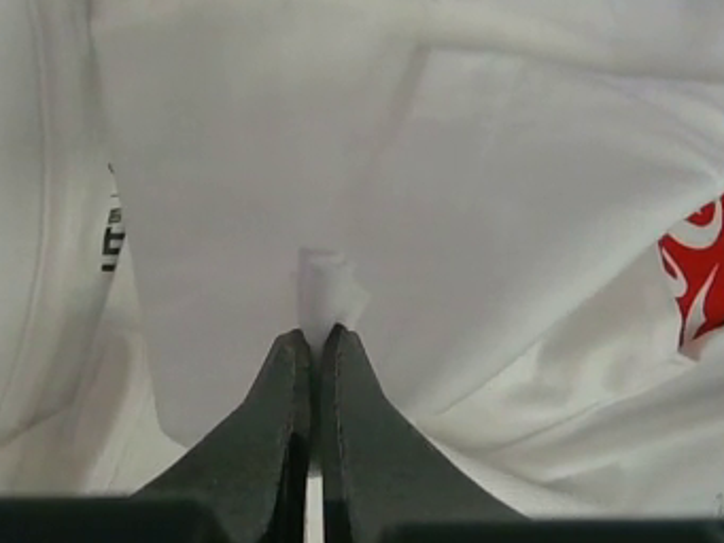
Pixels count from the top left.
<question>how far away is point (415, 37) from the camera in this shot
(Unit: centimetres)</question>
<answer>About 27.3 centimetres from the camera.</answer>
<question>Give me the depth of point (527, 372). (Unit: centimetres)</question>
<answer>Depth: 33.4 centimetres.</answer>
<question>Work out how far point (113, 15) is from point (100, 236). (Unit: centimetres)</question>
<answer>Around 6.4 centimetres.</answer>
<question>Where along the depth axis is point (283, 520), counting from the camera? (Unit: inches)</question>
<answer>It's 2.8 inches away.</answer>
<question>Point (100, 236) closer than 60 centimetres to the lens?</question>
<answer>Yes</answer>
